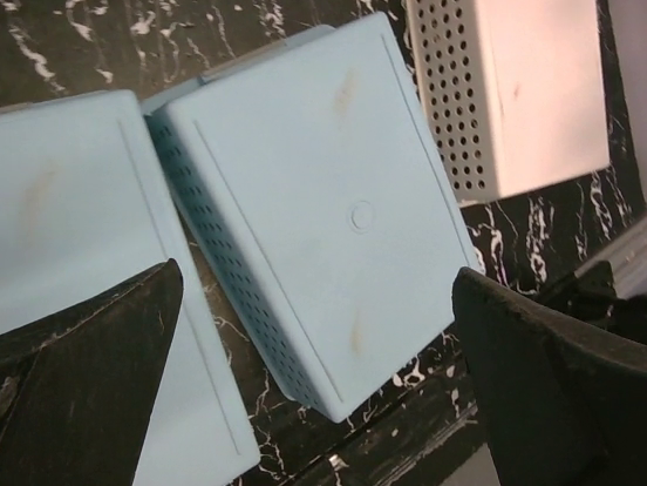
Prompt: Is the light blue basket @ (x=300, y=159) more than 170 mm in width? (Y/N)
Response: Y

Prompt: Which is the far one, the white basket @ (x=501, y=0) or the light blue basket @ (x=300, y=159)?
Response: The white basket

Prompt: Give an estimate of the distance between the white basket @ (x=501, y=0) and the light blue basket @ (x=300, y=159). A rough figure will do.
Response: 26 cm

